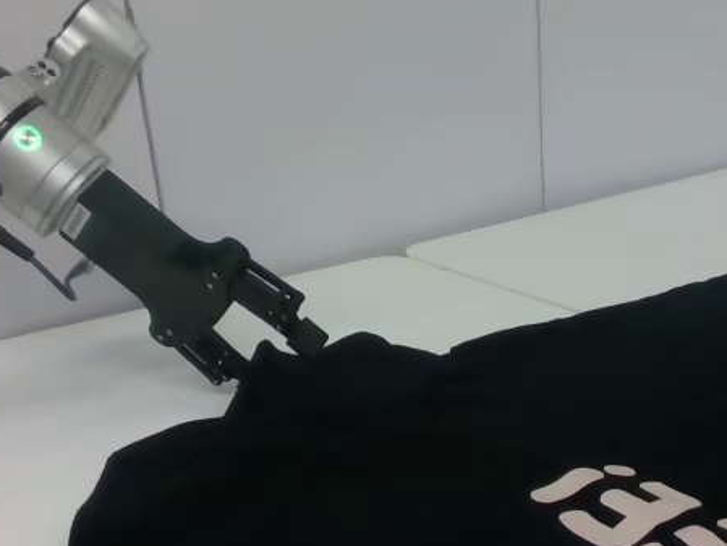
Question: How far away does the point at (x=395, y=33) sit from the point where this was shot in cm? Just the number.
Answer: 87.4

Question: In this image, which is closer: the point at (x=170, y=54) or the point at (x=258, y=400)?
Answer: point at (x=258, y=400)

Question: Who is nearer to the camera, the point at (x=76, y=88) or the point at (x=324, y=247)?
Answer: point at (x=76, y=88)

